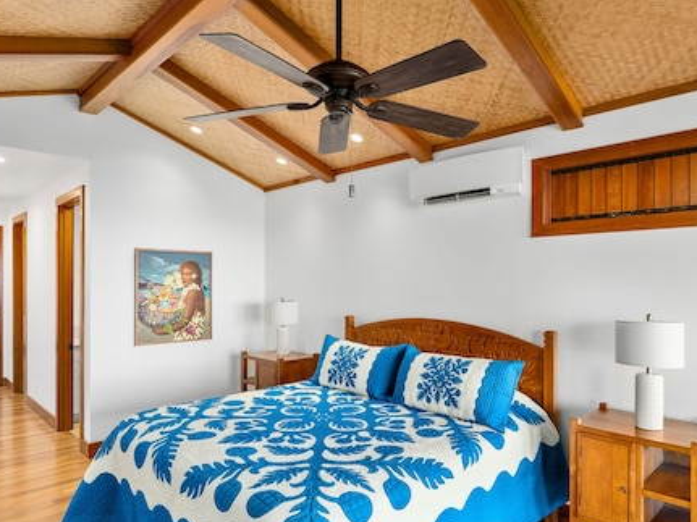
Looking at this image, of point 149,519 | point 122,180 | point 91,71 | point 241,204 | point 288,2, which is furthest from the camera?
point 241,204

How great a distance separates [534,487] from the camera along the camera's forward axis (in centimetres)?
267

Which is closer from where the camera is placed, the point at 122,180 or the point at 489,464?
the point at 489,464

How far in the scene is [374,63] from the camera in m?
3.10

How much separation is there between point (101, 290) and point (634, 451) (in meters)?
4.20

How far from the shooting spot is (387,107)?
2.18 meters

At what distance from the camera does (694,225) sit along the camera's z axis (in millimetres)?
2594

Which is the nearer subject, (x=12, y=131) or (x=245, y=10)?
(x=245, y=10)

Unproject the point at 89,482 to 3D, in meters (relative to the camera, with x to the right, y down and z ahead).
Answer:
(-1.45, 1.25, 2.68)

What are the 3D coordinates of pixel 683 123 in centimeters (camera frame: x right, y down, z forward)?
(189, -77, 269)

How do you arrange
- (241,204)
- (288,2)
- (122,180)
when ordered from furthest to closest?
1. (241,204)
2. (122,180)
3. (288,2)

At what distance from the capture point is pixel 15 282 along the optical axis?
21.8ft

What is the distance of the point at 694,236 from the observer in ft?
8.52

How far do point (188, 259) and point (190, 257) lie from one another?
0.9 inches

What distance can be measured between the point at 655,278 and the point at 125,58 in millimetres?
3636

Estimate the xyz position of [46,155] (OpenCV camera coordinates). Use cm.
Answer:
(-249, -86, 414)

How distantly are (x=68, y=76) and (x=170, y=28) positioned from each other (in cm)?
150

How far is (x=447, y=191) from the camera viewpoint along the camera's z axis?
145 inches

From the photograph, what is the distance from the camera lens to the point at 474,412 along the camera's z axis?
276 cm

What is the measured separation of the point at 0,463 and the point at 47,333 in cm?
161

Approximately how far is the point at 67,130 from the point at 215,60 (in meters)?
1.65

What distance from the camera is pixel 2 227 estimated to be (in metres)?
7.36

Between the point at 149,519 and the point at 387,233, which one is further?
the point at 387,233
